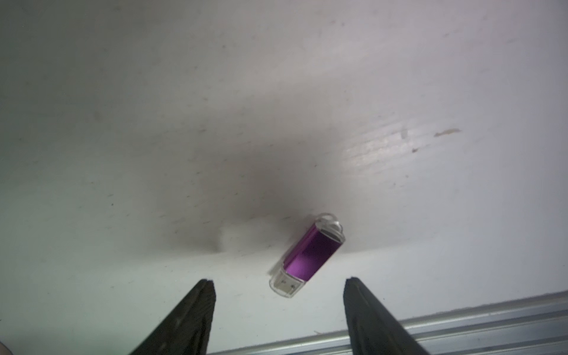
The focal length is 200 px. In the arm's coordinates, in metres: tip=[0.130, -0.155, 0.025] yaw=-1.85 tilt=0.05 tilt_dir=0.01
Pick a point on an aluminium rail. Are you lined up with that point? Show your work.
Aluminium rail: pixel (461, 316)
Where the gripper would land: (282, 260)
Error right in the picture ≈ 0.118 m
Error up in the picture ≈ -0.048 m
Picture right, in the arm's axes = (cos(yaw), sin(yaw)) = (cos(-1.85), sin(-1.85)) = (-0.276, -0.961)
Picture up, in the arm's axes = (-sin(yaw), cos(yaw)) = (0.961, -0.276)
Move = error right × picture right + error up × picture up = 0.118 × (-0.276, -0.961) + (-0.048) × (0.961, -0.276) = (-0.079, -0.100) m
Goal = tip + move = (0.130, -0.155) + (-0.079, -0.100) = (0.051, -0.255) m
Distance to move = √((-0.079)² + (-0.100)²) = 0.127 m
Lined up (within 0.02 m)? 0.127 ≥ 0.02, so no
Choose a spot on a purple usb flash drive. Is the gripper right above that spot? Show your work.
Purple usb flash drive: pixel (307, 255)
Where the gripper would land: (282, 260)
Error right in the picture ≈ 0.013 m
Error up in the picture ≈ 0.007 m
Picture right, in the arm's axes = (cos(yaw), sin(yaw)) = (cos(-1.85), sin(-1.85)) = (-0.276, -0.961)
Picture up, in the arm's axes = (-sin(yaw), cos(yaw)) = (0.961, -0.276)
Move = error right × picture right + error up × picture up = 0.013 × (-0.276, -0.961) + 0.007 × (0.961, -0.276) = (0.003, -0.014) m
Goal = tip + move = (0.130, -0.155) + (0.003, -0.014) = (0.133, -0.169) m
Distance to move = √(0.003² + (-0.014)²) = 0.014 m
Lined up (within 0.02 m)? 0.014 < 0.02, so yes
